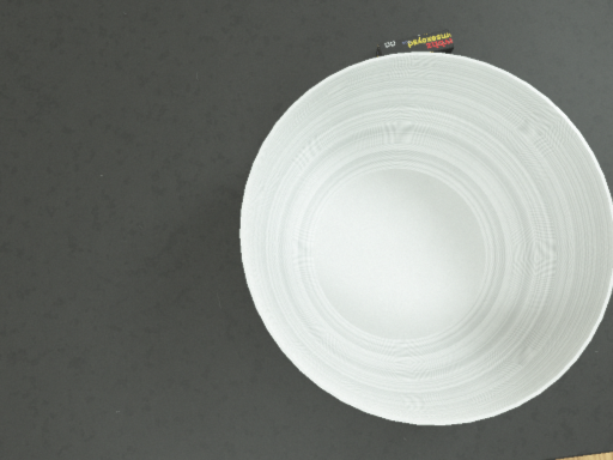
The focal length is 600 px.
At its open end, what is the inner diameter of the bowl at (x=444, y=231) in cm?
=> 23.9
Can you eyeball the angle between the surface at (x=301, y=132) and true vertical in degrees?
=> 13
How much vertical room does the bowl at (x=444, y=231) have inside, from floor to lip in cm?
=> 11.5
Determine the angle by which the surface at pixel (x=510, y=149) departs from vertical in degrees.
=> 23
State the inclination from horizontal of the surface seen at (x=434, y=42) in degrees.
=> 0
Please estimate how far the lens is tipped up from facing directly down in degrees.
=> 10
